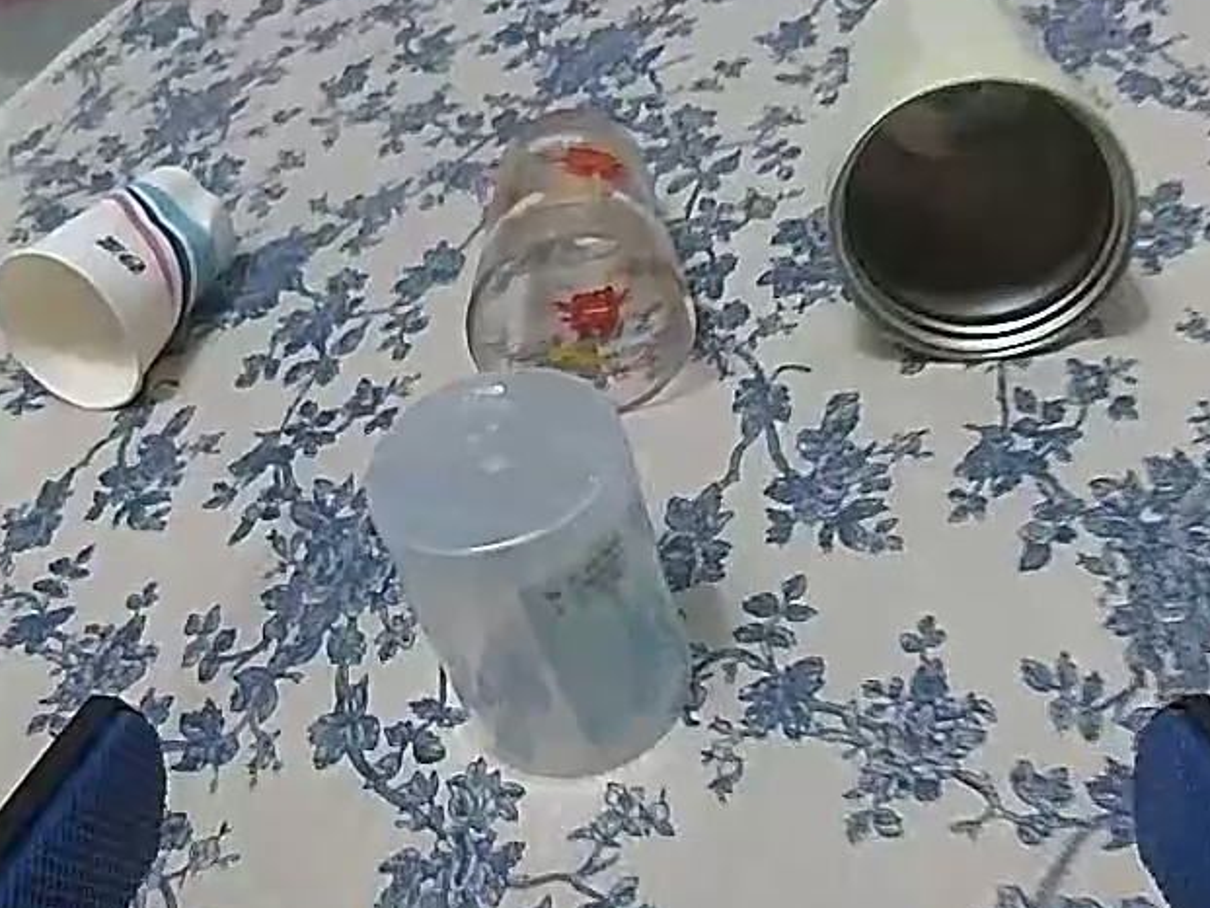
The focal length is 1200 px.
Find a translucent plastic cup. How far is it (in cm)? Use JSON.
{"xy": [509, 503], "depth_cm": 23.2}
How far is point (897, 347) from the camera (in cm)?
36.4
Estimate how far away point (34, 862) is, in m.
0.086
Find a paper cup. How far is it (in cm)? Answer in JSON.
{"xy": [86, 301], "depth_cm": 39.5}
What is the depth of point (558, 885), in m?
0.249
